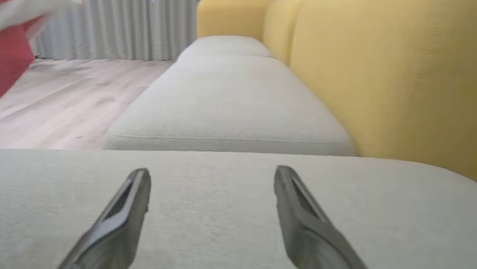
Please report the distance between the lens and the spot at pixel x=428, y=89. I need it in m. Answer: Approximately 0.57 m
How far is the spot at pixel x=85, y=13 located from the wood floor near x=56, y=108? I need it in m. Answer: Approximately 2.11 m
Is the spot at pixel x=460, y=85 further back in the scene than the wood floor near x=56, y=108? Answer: No
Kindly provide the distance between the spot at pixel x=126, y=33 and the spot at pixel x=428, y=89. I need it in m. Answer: Approximately 3.60 m
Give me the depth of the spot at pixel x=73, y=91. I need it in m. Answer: Approximately 2.23 m
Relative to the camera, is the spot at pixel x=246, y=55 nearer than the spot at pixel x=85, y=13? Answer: Yes
